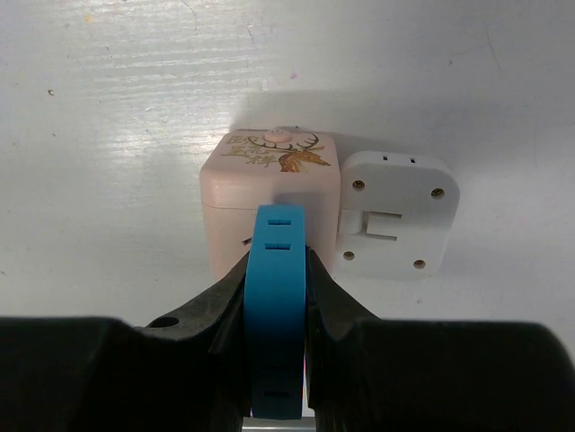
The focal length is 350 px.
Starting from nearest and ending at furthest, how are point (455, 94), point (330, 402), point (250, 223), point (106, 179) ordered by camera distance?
point (330, 402)
point (250, 223)
point (455, 94)
point (106, 179)

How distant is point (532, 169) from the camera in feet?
0.606

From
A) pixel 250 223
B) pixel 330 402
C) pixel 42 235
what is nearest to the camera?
pixel 330 402

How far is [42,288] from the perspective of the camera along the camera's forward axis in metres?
0.246

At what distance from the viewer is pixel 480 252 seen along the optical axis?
21.2 cm

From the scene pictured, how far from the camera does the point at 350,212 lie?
171 mm

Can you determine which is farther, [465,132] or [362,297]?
[362,297]

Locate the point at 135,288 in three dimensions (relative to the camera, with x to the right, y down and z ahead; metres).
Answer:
(-0.109, 0.051, 0.241)

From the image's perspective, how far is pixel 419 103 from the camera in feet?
0.561

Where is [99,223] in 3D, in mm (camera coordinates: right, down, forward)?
(-120, 6, 215)

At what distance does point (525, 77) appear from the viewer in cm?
16.3

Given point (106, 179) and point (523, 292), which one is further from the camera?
point (523, 292)

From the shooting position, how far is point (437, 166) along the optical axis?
0.518 ft

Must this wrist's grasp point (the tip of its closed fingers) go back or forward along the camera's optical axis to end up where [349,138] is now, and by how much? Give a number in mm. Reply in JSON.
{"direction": "forward", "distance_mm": 32}

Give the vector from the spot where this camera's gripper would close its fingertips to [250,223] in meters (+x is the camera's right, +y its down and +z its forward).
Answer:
(-0.012, -0.015, -0.008)

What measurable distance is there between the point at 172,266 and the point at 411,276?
14.8 centimetres

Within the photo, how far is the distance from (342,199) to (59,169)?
0.160 meters

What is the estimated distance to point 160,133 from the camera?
0.185 m

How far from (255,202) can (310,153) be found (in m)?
0.033

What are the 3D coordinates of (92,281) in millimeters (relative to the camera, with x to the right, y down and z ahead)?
(-138, 46, 240)

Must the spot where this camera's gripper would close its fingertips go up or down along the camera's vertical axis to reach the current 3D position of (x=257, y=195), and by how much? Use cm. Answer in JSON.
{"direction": "up", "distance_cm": 2.5}

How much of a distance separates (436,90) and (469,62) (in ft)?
0.059

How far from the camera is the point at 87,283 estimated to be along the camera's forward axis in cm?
24.1

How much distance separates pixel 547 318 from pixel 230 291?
23.9cm

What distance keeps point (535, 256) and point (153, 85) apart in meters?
0.237

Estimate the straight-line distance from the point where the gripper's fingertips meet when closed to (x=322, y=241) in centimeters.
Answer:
1.9

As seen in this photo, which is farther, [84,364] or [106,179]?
[106,179]
